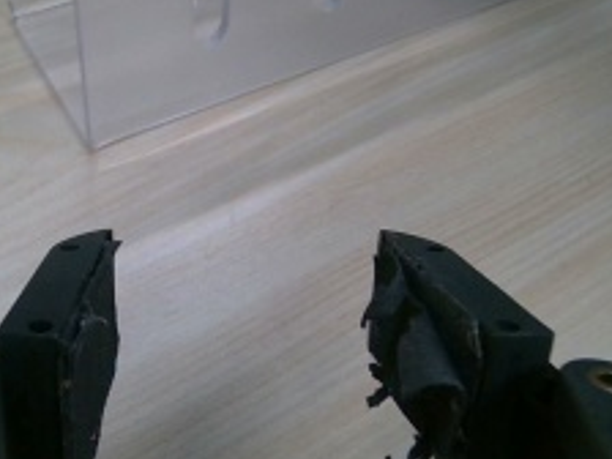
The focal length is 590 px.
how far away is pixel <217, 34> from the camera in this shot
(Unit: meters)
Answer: About 0.157m.
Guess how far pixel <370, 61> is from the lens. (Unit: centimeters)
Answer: 21.2cm, roughly.
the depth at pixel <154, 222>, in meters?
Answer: Close to 0.155m.
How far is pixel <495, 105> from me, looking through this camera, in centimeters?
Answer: Maybe 21.2cm.
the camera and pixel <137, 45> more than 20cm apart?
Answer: nope
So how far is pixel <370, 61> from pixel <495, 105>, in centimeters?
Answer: I get 4.4cm.
